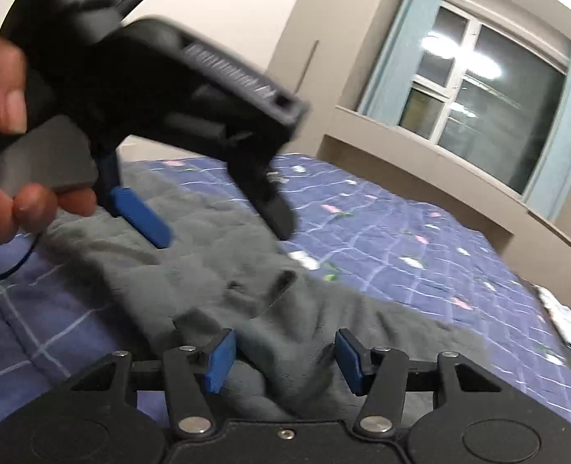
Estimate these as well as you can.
distance camera the spot at (x=98, y=305)
Answer in metres. Leave out the unit. -> 0.18
Is the spot at (x=91, y=269) or is the spot at (x=184, y=143) the farther one from the camera? -> spot at (x=91, y=269)
Estimate the real-world distance between the spot at (x=308, y=90) and the spot at (x=184, y=143). Answer in metres. Leave out the unit. -> 1.99
How far is the spot at (x=416, y=67) away from the spot at (x=440, y=148), in metres? Leave out the unit. -> 0.68
For the log: distance between the spot at (x=298, y=36) and the spot at (x=98, y=305), in metres? Leave out the unit. -> 2.17
what depth is the spot at (x=416, y=67) at
Answer in metres. Leave out the unit. -> 1.96
Are the camera and the spot at (x=308, y=90) separated by more than 4 m? Write 1 for yes and 0 for no. -> 0
